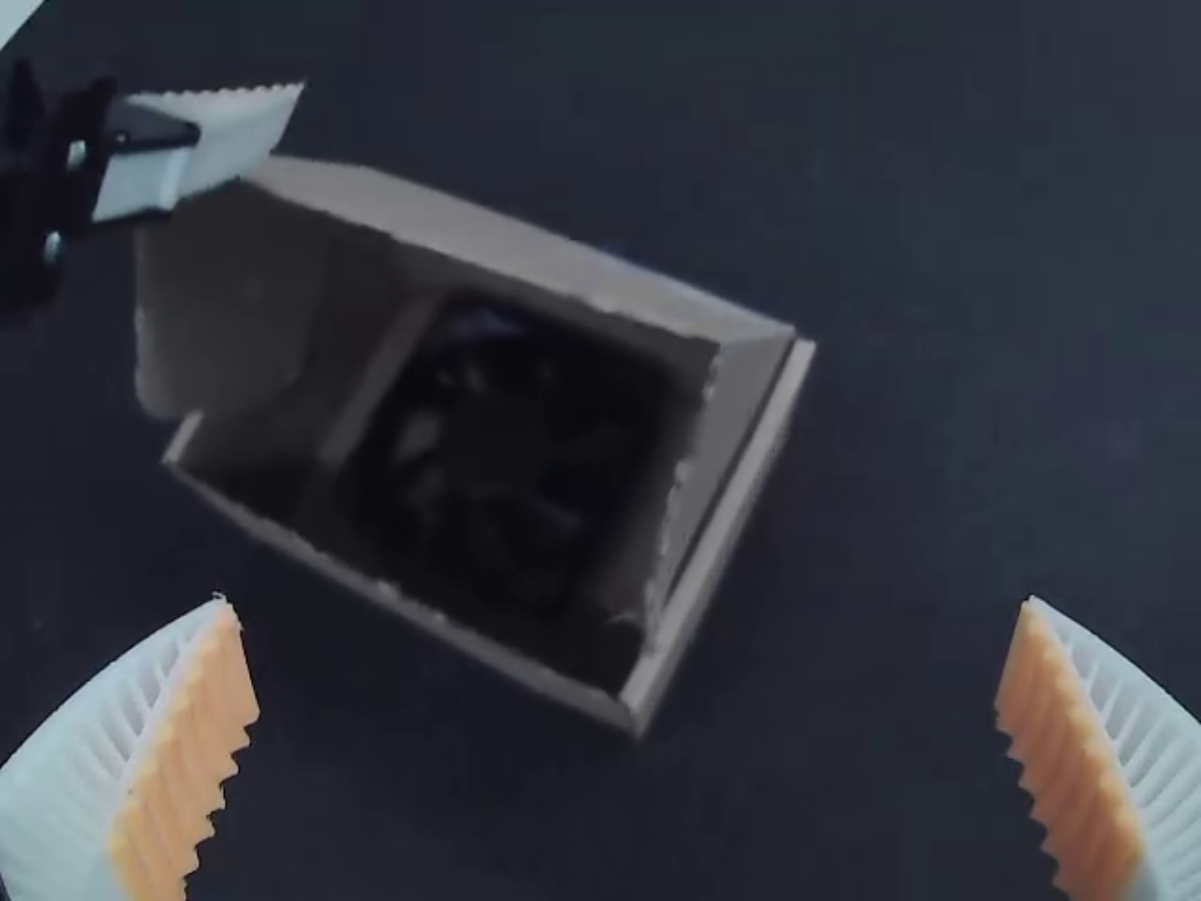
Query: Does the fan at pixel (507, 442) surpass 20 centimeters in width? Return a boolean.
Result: False
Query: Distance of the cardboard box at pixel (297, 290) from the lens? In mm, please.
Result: About 345 millimeters.
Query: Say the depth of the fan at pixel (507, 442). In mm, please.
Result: About 393 millimeters.
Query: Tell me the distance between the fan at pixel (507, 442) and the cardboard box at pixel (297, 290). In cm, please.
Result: About 10.0 centimeters.
